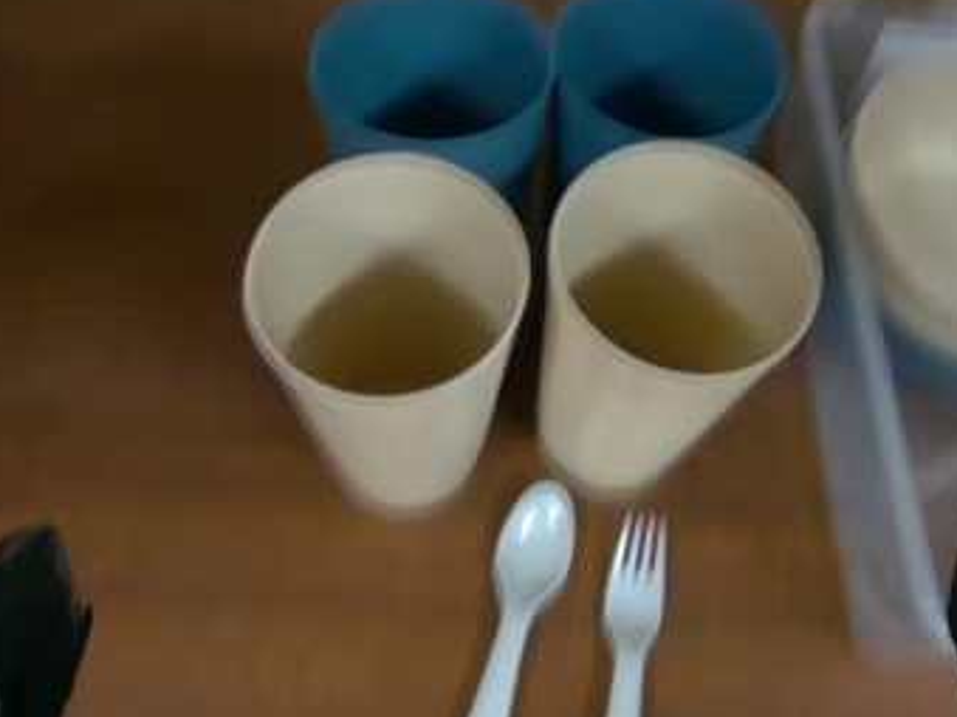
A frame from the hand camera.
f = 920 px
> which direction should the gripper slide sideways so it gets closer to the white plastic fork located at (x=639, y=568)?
Right.
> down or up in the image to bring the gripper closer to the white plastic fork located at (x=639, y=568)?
Down.
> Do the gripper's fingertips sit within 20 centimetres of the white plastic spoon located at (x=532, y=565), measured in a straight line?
No.
